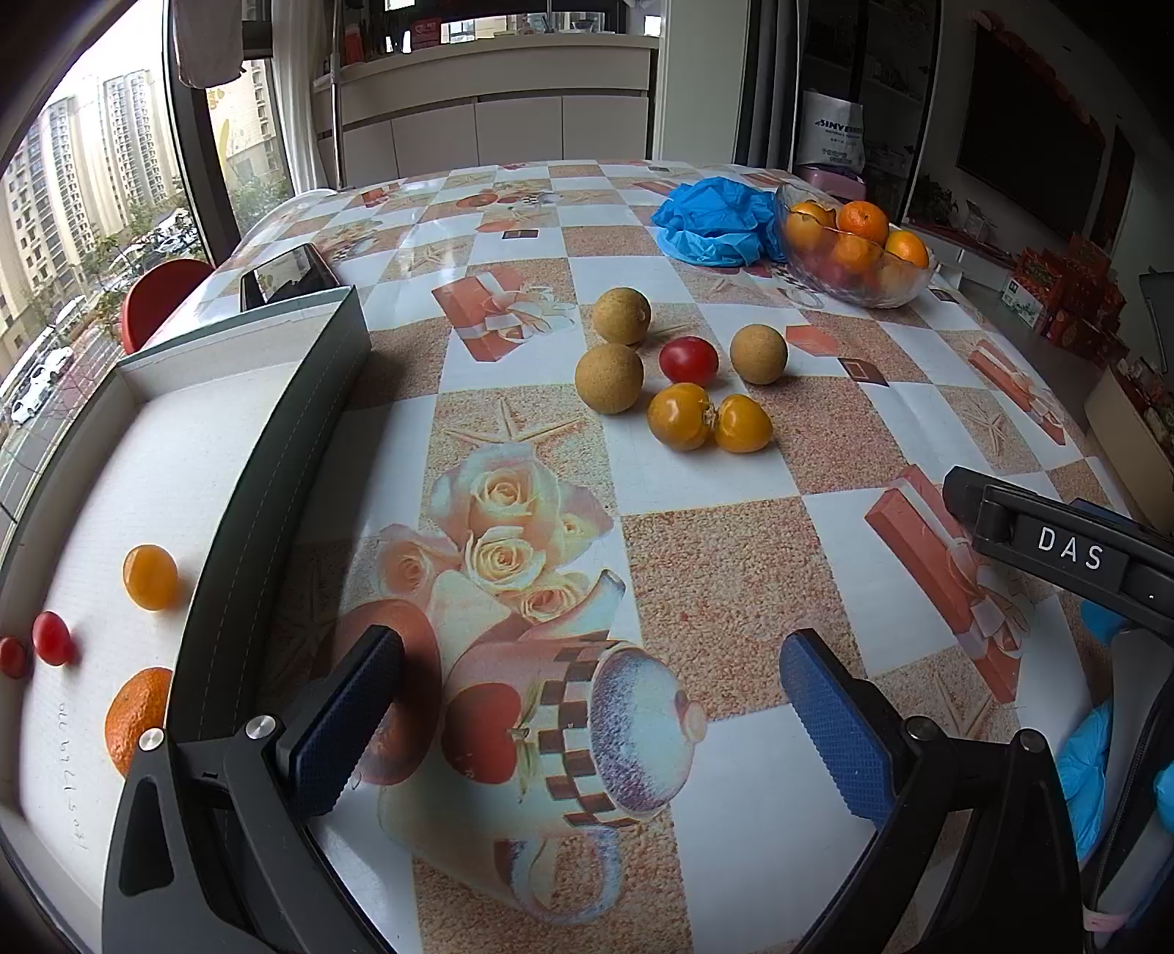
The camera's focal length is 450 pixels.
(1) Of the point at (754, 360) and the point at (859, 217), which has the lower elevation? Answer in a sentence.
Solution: The point at (754, 360) is lower.
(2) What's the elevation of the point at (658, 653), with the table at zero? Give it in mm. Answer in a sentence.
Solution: It's 0 mm up.
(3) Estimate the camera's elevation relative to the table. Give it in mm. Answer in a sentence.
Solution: It's 114 mm up.
